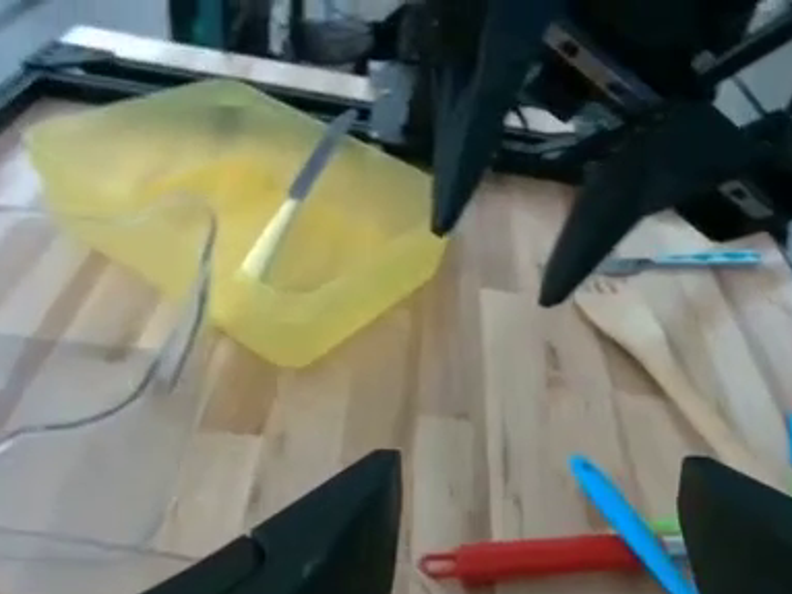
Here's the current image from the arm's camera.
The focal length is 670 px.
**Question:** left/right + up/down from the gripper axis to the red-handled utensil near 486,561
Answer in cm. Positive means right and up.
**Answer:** (-0.7, -15.1)

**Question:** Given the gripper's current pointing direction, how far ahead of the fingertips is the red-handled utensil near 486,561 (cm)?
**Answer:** 19.5

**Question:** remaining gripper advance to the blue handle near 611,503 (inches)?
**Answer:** 8.8

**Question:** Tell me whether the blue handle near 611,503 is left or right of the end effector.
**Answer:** right

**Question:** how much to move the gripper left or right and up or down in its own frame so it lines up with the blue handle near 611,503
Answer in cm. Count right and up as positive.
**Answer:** (6.0, -13.3)

